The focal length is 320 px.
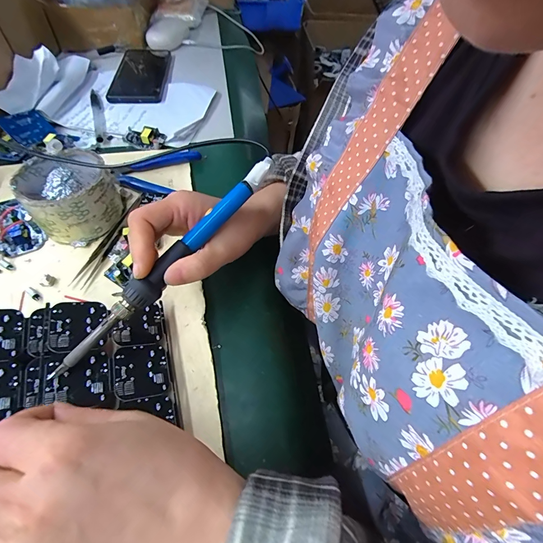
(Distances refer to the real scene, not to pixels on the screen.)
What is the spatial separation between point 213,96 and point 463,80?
0.397 meters

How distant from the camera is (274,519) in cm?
13.8

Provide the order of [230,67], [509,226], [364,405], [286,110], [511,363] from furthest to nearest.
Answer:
[286,110], [230,67], [364,405], [509,226], [511,363]

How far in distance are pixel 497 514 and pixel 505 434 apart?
0.034 m

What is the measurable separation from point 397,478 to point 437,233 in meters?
0.122

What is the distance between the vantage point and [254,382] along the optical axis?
0.253 metres

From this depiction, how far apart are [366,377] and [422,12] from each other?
0.672ft

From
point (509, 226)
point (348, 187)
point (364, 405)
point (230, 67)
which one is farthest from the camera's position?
point (230, 67)

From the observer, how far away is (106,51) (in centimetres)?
53.2

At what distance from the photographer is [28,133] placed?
15.25 inches

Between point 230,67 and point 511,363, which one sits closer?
point 511,363

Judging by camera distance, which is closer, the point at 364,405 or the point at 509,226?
the point at 509,226

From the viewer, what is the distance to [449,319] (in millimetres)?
120

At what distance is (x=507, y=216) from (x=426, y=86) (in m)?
0.093

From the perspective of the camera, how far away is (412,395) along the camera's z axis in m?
0.131

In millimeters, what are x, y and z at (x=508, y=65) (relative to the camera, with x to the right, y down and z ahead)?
(107, -93, 142)

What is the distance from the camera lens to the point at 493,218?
0.420 ft

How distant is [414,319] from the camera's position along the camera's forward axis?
133 mm

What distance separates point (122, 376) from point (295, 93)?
1011 millimetres

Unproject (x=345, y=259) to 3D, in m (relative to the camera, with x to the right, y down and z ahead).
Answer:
(0.051, -0.008, 0.216)

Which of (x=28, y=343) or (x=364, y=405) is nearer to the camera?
(x=364, y=405)

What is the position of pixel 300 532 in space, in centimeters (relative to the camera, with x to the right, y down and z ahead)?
(1.2, 10.7, 13.0)

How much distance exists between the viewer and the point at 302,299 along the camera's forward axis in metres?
0.276
